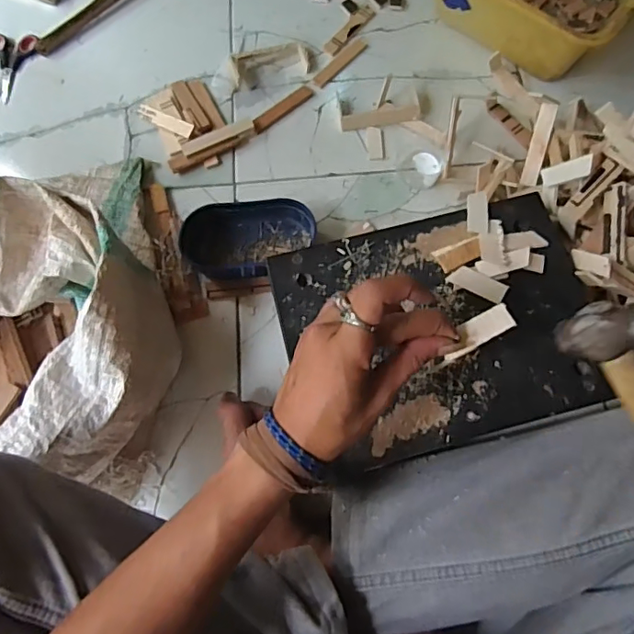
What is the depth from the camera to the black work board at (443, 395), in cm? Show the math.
Opposite edges: (289, 358), (581, 279)
Real size across the view ~ 27.7 cm
Size in pixels = sqrt((581 - 289)**2 + (358 - 279)**2) = 302 px
Focal length ~ 530 px
Distance = focal length * real size / size in pixels = 530 * 27.7 / 302 = 48.6 cm
